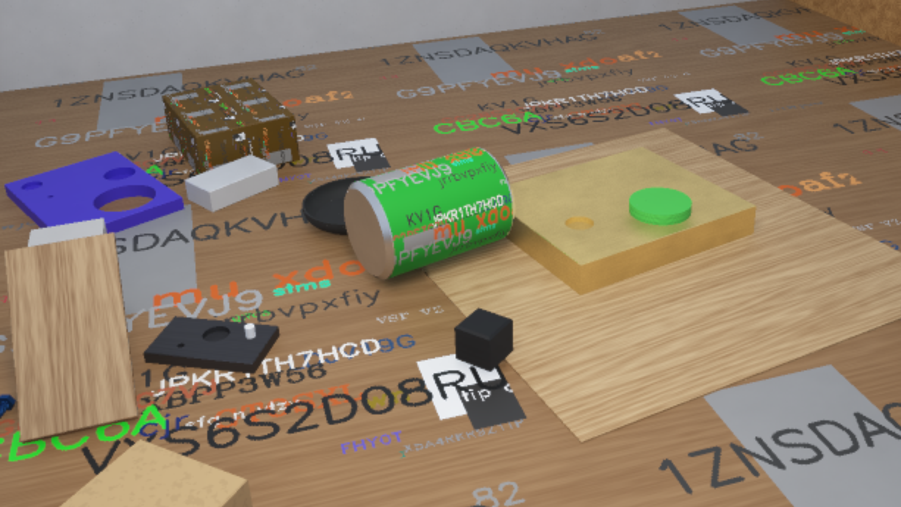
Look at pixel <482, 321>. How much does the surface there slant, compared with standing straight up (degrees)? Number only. 90
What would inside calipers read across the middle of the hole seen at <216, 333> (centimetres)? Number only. 1.8
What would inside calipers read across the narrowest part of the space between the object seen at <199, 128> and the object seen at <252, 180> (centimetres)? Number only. 0.5
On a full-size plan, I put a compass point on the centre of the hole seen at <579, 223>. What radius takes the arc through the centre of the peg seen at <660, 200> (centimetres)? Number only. 6.5
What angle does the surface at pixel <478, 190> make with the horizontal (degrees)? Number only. 53
